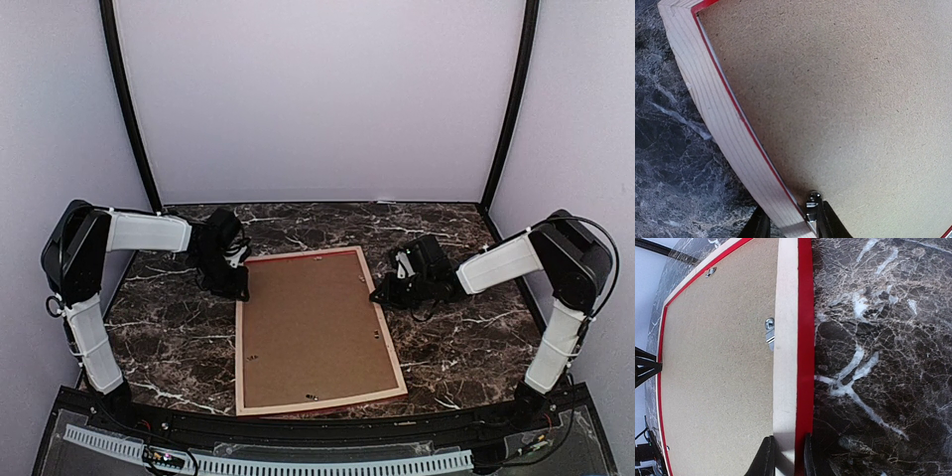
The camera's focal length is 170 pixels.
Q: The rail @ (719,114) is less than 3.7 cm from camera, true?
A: No
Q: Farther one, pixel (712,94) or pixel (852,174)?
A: Pixel (852,174)
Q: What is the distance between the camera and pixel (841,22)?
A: About 8.1 cm
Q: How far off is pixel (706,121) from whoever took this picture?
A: About 7.7 cm
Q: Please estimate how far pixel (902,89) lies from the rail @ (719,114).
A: About 11.0 cm
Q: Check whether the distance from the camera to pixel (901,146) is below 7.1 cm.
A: No
